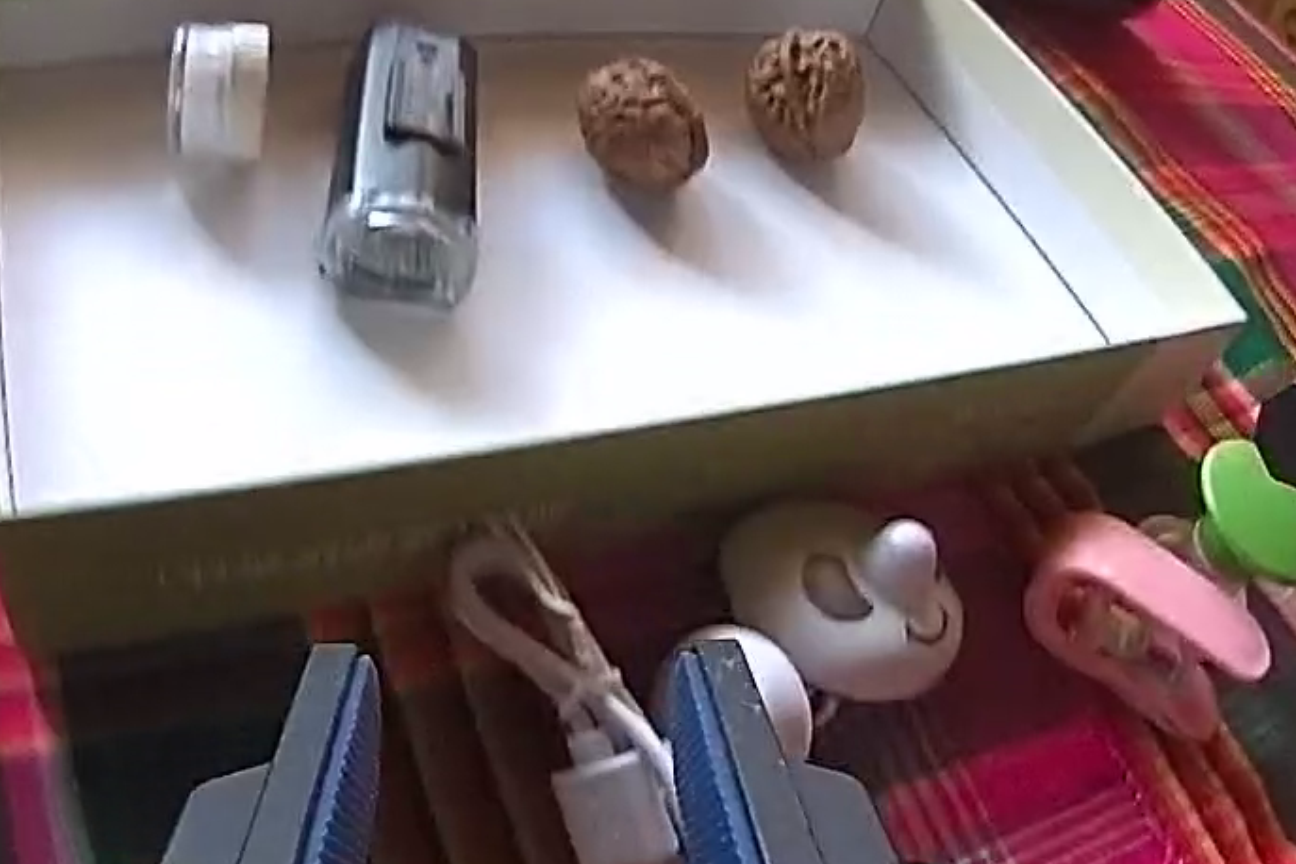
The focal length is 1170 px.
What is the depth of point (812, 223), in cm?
25.7
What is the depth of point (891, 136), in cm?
28.9
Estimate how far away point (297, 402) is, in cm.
19.3
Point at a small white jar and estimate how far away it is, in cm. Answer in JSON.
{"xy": [217, 80], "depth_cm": 21.0}
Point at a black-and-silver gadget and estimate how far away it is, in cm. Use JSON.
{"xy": [406, 193], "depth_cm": 20.2}
